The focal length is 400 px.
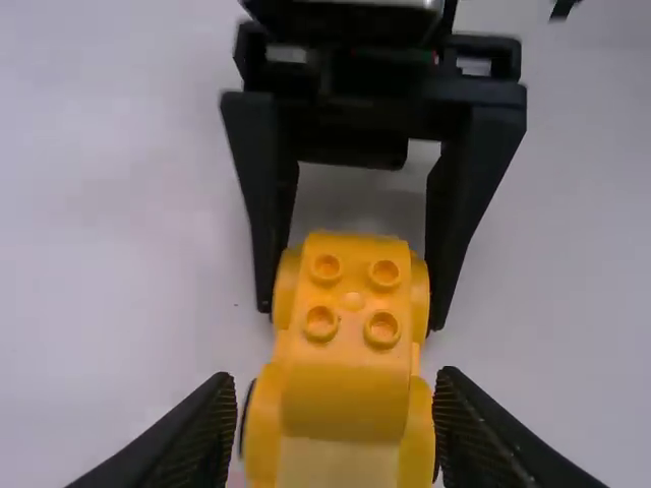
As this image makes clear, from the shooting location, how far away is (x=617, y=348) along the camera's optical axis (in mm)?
166

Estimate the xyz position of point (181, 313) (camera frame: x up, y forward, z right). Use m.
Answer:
(-0.029, 0.172, -0.066)

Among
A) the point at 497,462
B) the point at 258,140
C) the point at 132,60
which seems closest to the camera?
the point at 497,462

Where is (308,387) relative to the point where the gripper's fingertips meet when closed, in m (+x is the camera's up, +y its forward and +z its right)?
(-0.002, 0.010, -0.007)

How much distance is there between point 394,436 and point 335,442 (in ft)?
0.05

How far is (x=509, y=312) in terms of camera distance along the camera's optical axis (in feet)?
0.57

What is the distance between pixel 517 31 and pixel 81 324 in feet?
1.19

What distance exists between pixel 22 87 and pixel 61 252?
0.514 ft

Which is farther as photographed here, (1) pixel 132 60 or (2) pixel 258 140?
(1) pixel 132 60

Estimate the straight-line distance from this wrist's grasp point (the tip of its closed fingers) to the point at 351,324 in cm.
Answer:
2.0

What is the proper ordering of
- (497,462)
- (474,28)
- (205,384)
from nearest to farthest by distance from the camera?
(497,462) < (205,384) < (474,28)

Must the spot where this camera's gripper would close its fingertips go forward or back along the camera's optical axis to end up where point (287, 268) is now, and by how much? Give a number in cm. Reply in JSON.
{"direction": "forward", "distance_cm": 4.5}

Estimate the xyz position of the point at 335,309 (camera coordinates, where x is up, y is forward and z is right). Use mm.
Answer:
(-17, 110, 0)

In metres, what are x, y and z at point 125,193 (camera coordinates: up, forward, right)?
(0.029, 0.211, -0.112)

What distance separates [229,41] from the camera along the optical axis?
0.30 m

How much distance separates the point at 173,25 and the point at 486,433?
0.36 meters

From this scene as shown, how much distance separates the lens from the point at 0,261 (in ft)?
0.61

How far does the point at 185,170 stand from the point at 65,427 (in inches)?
5.31

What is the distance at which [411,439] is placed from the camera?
107 mm

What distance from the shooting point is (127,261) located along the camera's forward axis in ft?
0.61

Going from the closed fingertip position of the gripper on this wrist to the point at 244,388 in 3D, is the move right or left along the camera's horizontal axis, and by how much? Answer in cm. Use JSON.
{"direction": "left", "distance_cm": 3.5}

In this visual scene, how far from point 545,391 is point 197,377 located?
137 mm

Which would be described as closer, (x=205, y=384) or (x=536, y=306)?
(x=205, y=384)

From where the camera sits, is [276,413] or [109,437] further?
[109,437]

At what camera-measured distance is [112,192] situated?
0.21 meters

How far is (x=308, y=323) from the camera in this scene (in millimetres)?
109

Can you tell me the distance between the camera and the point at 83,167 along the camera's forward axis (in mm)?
222
